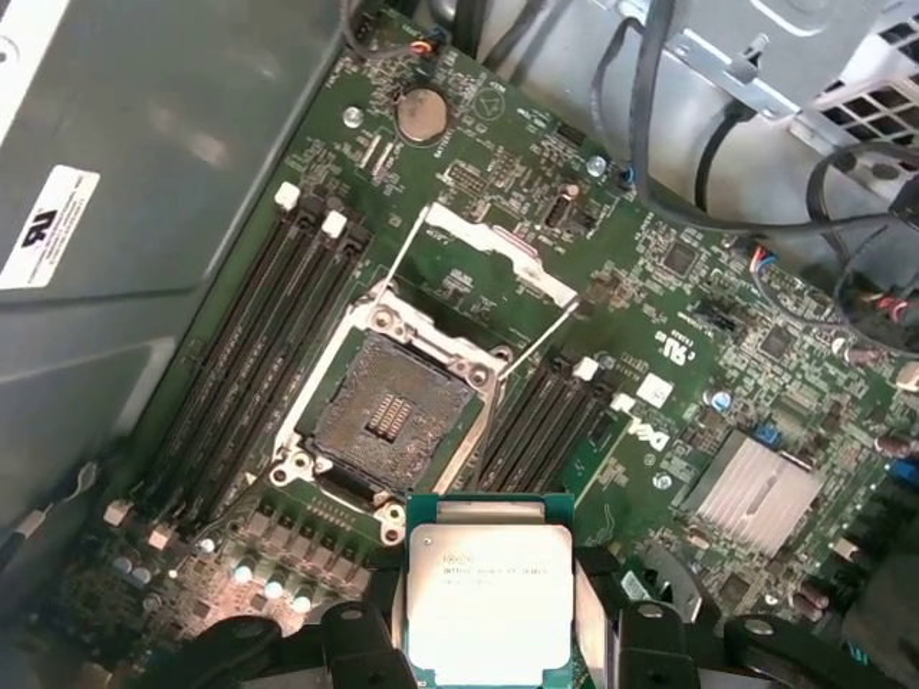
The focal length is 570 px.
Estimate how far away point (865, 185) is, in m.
0.261
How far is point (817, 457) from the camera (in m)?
0.263
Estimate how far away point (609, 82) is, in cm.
24.7
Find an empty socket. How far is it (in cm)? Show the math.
Pixel: (391, 414)
Opposite edges: (350, 473), (423, 360)
Apparent size = sqrt((423 - 350)^2 + (473 - 360)^2) = 135 px
Real size ≈ 5.9 cm
Distance = focal length * real size / apparent size = 570 * 5.9 / 135 = 24.9 cm
